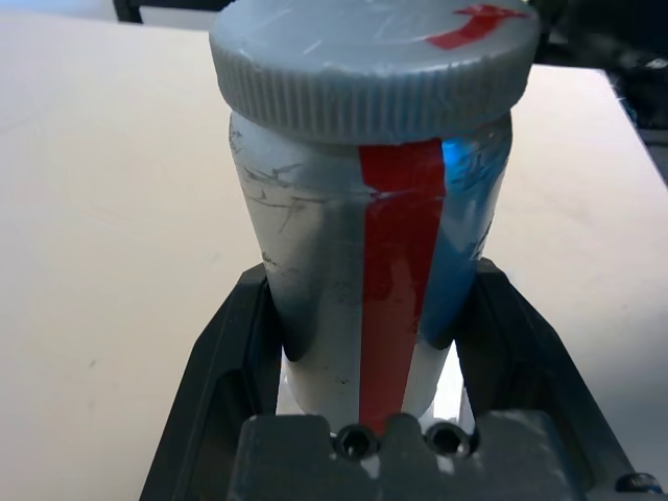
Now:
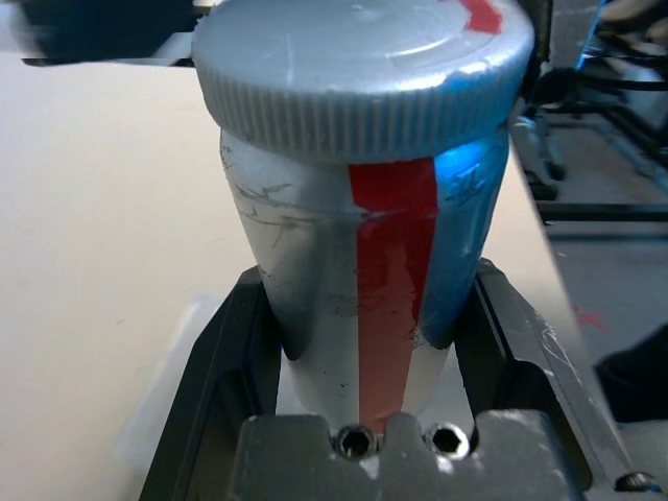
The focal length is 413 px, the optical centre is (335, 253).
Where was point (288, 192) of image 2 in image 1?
moved
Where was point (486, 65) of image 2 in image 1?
moved
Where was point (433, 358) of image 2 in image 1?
on the gripper
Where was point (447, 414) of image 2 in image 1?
hidden
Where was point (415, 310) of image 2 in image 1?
on the gripper
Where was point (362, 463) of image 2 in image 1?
on the gripper
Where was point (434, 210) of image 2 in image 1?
on the gripper
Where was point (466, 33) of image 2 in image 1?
moved
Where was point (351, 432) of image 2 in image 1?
on the gripper
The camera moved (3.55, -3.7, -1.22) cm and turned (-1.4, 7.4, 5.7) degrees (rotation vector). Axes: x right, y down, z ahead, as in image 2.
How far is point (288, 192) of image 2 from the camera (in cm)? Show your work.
Same point in image 1: it moved, so can't triangulate
Depth ~ 6.4 cm
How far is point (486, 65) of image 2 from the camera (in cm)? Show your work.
Same point in image 1: it moved, so can't triangulate
Depth ~ 5.4 cm
